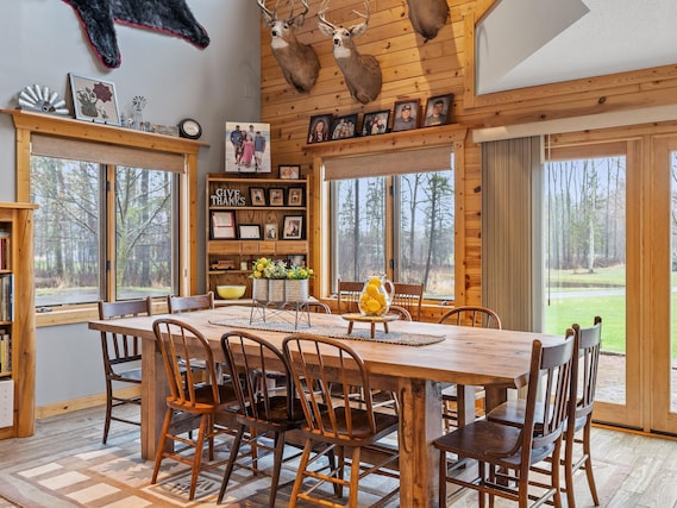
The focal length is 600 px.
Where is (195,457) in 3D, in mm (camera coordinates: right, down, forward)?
(-734, 1047, 3106)

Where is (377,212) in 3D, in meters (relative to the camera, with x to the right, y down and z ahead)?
(0.36, -0.38, 5.53)

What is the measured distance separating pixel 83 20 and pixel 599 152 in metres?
4.09

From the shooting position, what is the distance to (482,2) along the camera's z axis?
180 inches

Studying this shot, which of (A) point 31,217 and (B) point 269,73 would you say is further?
(B) point 269,73

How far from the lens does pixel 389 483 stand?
3.27m

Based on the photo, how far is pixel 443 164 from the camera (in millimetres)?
4942

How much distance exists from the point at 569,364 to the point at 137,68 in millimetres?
4364

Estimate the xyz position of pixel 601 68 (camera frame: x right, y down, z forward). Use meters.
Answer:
(1.75, -1.23, 3.95)

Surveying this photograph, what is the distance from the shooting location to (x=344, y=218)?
5778mm

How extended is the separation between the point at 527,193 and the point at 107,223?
135 inches

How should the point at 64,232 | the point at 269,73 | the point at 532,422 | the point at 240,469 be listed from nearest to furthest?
the point at 532,422 < the point at 240,469 < the point at 64,232 < the point at 269,73

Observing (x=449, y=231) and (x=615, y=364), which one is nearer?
(x=615, y=364)

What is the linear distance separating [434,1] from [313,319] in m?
2.80

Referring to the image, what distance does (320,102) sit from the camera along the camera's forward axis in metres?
5.76

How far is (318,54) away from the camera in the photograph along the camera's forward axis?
5.81 metres

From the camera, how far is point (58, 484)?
3.29 m

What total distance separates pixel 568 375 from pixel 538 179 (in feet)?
7.60

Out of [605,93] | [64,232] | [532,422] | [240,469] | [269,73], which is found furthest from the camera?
[269,73]

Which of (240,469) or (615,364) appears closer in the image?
(240,469)

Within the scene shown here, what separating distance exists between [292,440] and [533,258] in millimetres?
2349

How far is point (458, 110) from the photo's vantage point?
485 centimetres

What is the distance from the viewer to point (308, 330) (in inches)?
131
